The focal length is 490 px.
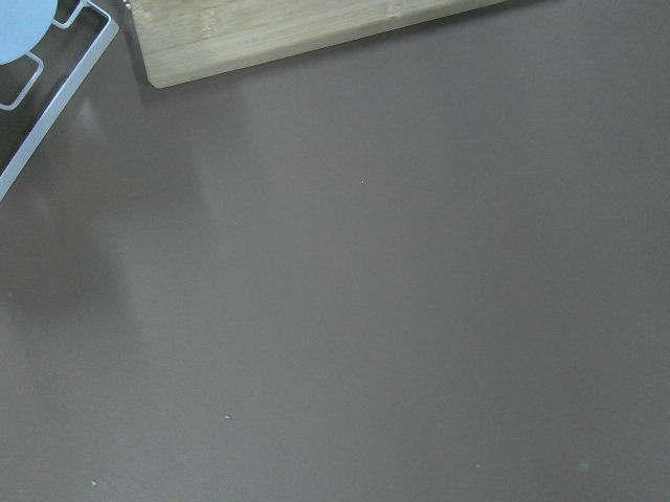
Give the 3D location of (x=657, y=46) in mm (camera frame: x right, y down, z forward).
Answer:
(245, -158, 367)

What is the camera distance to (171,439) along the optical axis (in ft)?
1.17

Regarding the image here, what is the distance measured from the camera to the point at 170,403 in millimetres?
359

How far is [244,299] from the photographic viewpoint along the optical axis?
0.36m

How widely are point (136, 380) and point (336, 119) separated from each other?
24.4cm

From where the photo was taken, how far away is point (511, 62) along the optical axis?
0.37 metres

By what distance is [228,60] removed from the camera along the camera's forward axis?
35.1 cm

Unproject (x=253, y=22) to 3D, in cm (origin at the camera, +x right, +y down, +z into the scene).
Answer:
(-5.9, -16.7, 35.0)

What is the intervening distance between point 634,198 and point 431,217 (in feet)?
0.50

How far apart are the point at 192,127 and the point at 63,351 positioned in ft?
0.63

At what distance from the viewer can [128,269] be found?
14.26 inches

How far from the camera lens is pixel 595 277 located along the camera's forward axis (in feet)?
1.19

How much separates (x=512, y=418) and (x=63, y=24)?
43.9 centimetres

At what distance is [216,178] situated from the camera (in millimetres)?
364

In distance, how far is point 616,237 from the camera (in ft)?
1.19

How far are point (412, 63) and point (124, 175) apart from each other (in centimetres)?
23.3

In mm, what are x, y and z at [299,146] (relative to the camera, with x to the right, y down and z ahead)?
(-27, -80, 365)

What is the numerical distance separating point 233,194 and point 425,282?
6.20 inches
